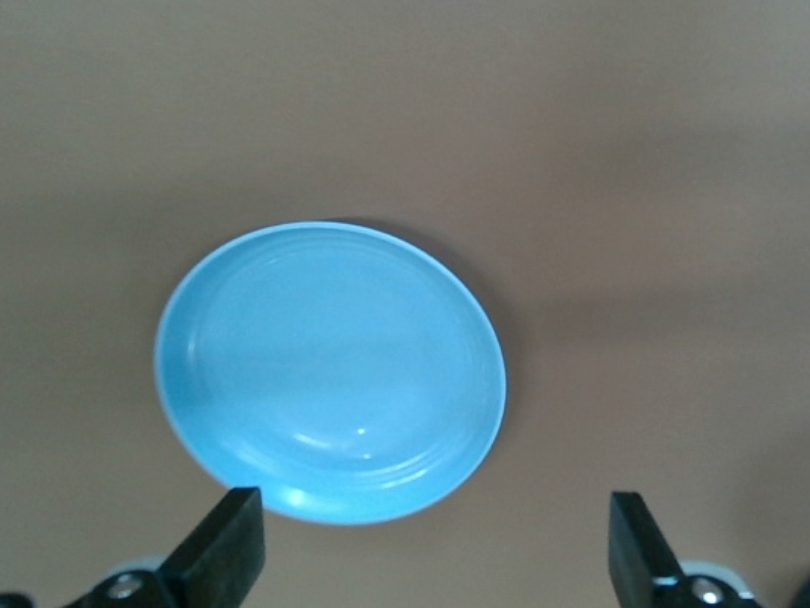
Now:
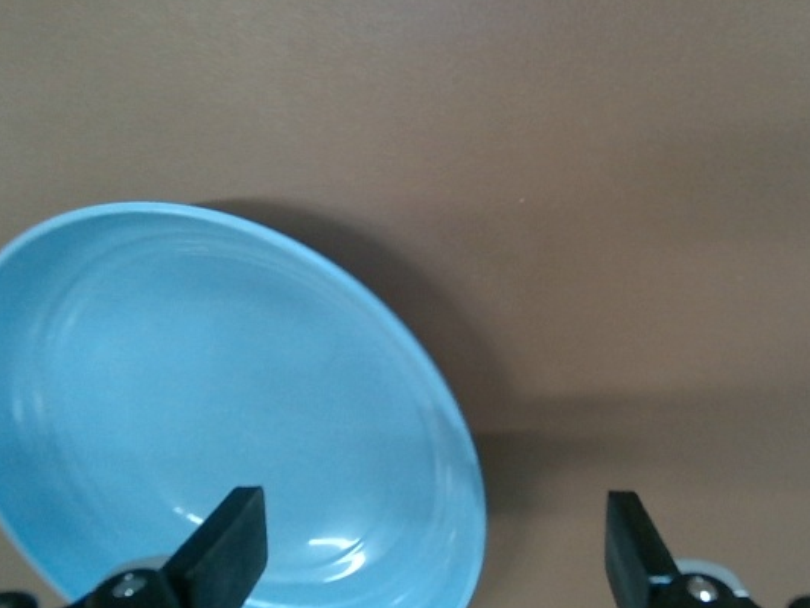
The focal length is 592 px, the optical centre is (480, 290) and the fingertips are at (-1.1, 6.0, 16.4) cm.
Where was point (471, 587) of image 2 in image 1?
[495, 431]
